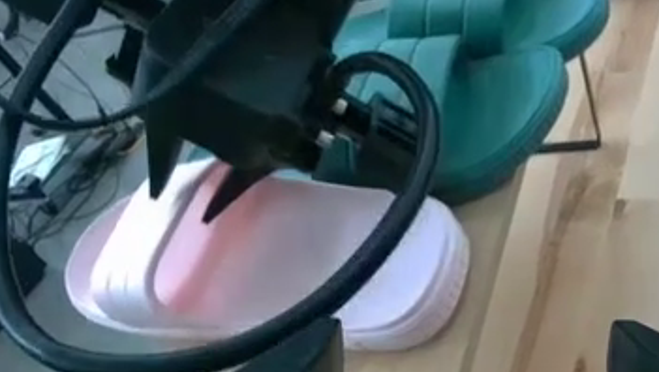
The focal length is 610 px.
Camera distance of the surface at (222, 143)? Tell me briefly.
Close to 23.5 cm.
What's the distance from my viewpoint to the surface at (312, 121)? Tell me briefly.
I'd say 26.6 cm.
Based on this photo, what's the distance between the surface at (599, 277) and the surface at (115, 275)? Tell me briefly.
About 32.1 cm apart.
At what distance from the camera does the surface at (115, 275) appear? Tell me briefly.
The depth is 32.2 cm.
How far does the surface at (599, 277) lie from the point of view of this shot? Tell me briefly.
It's 42.1 cm away.
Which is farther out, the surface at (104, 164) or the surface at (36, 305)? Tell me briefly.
the surface at (104, 164)
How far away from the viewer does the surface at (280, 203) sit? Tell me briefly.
It's about 34.8 cm away.
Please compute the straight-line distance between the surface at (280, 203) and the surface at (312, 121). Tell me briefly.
Around 9.2 cm.
